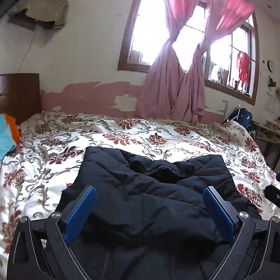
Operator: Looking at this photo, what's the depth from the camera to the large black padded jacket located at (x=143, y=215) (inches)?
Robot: It's about 8.7 in away.
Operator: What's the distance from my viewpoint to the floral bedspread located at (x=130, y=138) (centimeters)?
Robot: Estimated at 67.2 cm.
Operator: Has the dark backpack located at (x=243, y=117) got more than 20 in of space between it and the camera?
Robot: Yes.
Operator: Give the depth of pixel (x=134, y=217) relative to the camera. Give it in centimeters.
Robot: It's roughly 21.3 cm from the lens.
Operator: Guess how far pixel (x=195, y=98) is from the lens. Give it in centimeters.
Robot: The camera is 114.6 cm from pixel (x=195, y=98).
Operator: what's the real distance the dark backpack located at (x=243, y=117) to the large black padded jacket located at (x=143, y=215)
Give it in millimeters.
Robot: Looks like 1465 mm.
